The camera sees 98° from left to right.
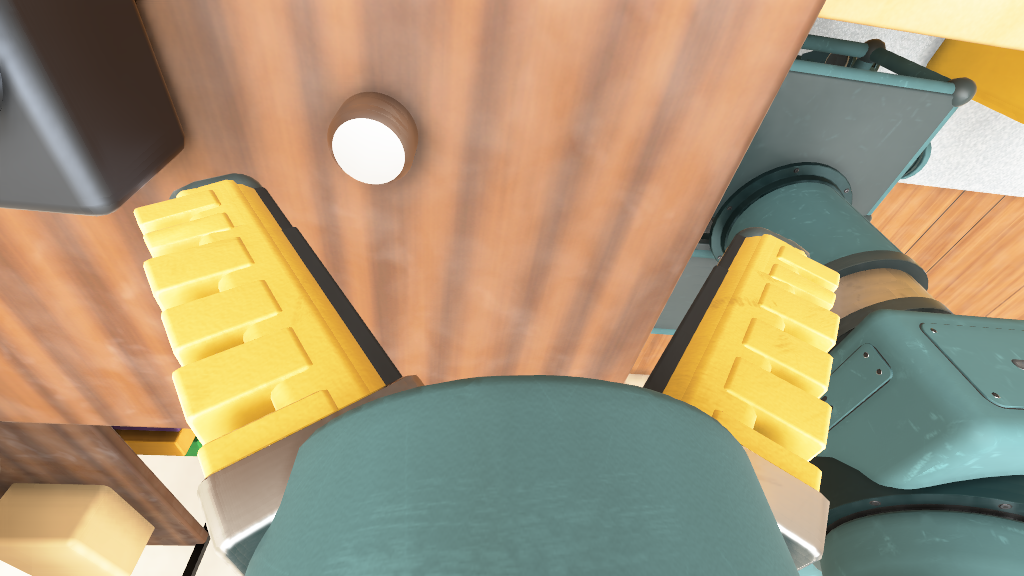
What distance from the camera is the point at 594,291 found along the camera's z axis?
1.098 feet

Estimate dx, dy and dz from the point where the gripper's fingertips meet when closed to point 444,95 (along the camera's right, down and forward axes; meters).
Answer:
(-0.034, -0.091, 0.115)

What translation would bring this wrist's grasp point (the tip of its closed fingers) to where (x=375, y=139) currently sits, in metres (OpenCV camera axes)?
(-0.067, -0.065, 0.105)

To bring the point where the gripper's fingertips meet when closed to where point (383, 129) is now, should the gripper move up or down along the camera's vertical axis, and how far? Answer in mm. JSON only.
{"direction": "up", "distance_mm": 69}

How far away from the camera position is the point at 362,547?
37mm

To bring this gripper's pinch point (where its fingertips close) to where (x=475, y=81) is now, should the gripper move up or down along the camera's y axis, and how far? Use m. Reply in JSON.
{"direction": "up", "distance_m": 0.096}

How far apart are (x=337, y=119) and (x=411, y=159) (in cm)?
4.0

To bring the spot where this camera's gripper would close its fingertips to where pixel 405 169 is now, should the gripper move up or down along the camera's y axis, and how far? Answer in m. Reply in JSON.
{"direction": "up", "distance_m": 0.054}

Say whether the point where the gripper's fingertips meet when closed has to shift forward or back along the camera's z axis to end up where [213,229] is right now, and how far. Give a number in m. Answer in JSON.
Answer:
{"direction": "back", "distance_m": 0.035}

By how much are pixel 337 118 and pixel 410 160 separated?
0.04m

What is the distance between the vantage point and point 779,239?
0.11 m

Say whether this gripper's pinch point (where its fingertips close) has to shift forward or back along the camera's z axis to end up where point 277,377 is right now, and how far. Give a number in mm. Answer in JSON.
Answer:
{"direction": "back", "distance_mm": 56}

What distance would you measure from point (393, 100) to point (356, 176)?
0.04 metres

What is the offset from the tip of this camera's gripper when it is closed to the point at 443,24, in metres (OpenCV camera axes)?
(-0.031, -0.115, 0.093)

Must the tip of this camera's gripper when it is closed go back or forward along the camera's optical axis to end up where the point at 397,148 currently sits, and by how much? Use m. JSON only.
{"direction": "forward", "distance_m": 0.109}

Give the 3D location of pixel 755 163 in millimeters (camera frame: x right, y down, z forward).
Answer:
(329, -168, 601)

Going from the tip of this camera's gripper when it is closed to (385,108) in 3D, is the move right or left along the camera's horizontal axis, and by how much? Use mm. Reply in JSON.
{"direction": "left", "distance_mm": 62}

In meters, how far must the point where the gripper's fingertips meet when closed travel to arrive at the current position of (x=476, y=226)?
0.18

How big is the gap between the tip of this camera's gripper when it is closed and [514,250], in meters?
0.19

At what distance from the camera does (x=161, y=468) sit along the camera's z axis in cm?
130.6
